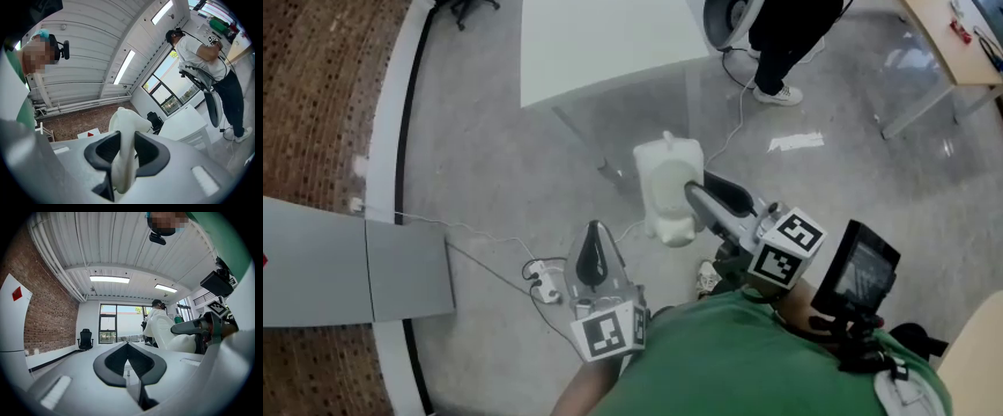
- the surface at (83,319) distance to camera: 2.60 m
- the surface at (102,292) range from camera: 2.76 m
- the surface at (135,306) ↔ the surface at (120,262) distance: 2.53 m
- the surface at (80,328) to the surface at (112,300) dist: 2.17 m
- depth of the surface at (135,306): 3.58 m
